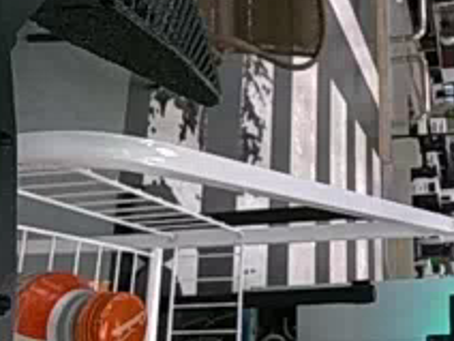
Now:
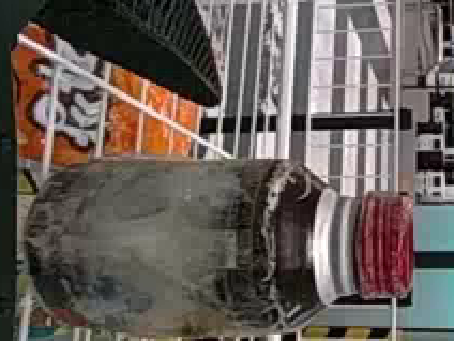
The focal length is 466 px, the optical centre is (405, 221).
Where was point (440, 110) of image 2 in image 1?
[432, 153]
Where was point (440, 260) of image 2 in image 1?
out of view
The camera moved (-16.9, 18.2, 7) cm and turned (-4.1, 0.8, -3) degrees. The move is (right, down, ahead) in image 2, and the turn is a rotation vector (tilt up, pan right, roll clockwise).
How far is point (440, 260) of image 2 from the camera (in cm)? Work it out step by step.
Same point in image 1: out of view, so can't triangulate
Depth ≈ 129.0 cm
